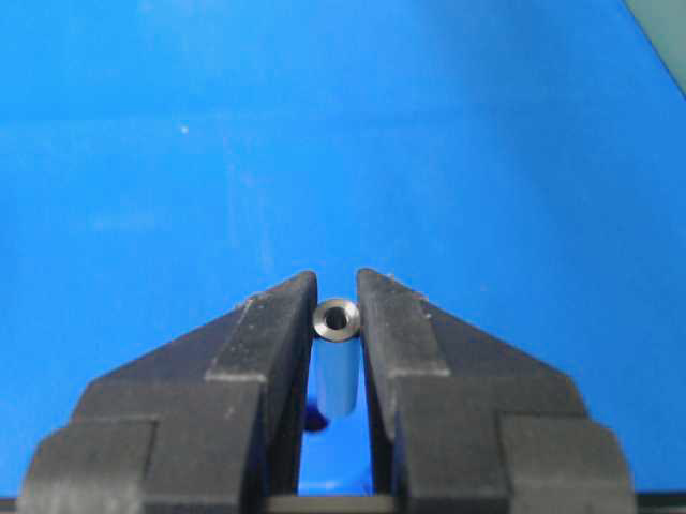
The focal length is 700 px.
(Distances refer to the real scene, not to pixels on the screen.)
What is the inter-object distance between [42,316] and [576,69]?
32.6cm

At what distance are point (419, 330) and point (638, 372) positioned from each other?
236mm

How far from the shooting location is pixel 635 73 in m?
0.42

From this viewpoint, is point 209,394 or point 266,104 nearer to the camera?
point 209,394

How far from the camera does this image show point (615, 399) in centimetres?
29.7

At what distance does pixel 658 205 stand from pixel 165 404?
343 millimetres

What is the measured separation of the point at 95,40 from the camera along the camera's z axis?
387mm

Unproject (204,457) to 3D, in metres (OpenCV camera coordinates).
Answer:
(-0.014, 0.019, 0.071)

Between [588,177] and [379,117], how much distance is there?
0.12 meters

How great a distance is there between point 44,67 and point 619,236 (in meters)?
0.31

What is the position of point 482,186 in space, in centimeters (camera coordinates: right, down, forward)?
(7.4, -4.1, 35.7)

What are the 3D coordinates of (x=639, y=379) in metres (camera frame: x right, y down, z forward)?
(0.131, 0.049, 0.303)

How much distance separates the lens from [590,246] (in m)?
0.34

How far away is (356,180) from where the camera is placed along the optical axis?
349 millimetres

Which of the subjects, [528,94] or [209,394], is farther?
[528,94]

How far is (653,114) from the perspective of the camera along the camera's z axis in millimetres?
402

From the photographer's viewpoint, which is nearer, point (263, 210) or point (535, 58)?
point (263, 210)

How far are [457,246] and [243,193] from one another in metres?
0.11

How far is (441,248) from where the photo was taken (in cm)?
33.1

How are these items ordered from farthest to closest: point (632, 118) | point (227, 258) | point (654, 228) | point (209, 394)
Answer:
point (632, 118), point (654, 228), point (227, 258), point (209, 394)

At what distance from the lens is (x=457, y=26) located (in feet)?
1.41

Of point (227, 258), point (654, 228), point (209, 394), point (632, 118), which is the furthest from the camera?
point (632, 118)

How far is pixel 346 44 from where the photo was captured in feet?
1.34
